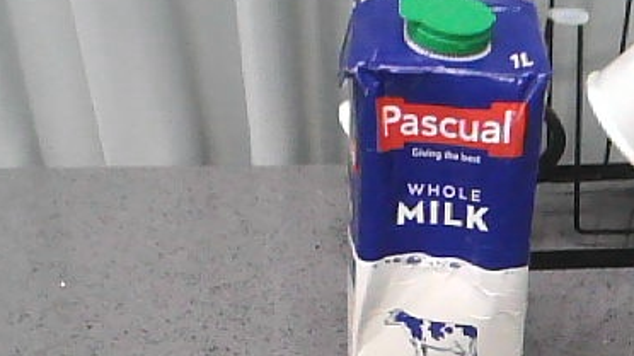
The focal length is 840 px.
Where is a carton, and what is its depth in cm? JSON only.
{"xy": [445, 75], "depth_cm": 29.7}
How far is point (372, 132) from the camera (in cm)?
30.6
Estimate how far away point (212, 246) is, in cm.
57.7
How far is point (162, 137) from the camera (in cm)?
67.9
